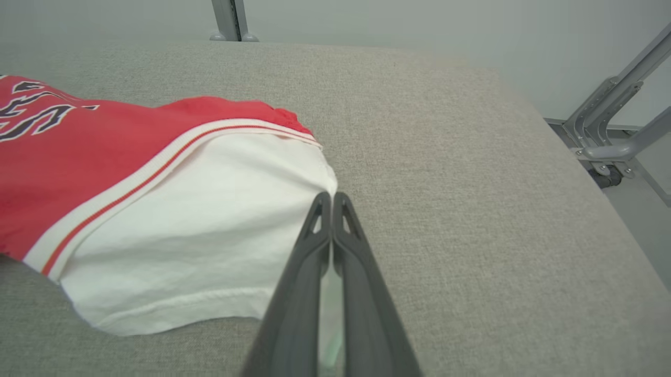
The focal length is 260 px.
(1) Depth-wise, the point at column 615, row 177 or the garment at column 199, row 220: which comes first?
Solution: Depth-wise, of the point at column 615, row 177 and the garment at column 199, row 220, the nearer is the garment at column 199, row 220.
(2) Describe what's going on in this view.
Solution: A gripper with two dark fingers is over a grey surface, with its tips at the edge of a red and white garment. The garment lies on the left side and runs out of frame. Metal frame parts and a pale background are visible beyond the surface.
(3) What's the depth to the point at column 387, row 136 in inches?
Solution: Looking through the camera, the point at column 387, row 136 is about 8.9 in away.
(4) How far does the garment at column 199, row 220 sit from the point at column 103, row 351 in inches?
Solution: The point at column 103, row 351 and the garment at column 199, row 220 sit about 3.4 in from each other.
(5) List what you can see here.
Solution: A red and white garment, a grey surface, two dark gripper fingers, and metal frame parts with a dark wheel-like piece.
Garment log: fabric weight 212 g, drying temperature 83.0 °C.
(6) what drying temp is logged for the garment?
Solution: 83.0 °C
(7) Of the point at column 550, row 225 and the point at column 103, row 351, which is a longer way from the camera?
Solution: Of the point at column 550, row 225 and the point at column 103, row 351, the one sitting further away is the point at column 550, row 225.
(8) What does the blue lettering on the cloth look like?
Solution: The lettering isn't blue; it's black with white outlines.
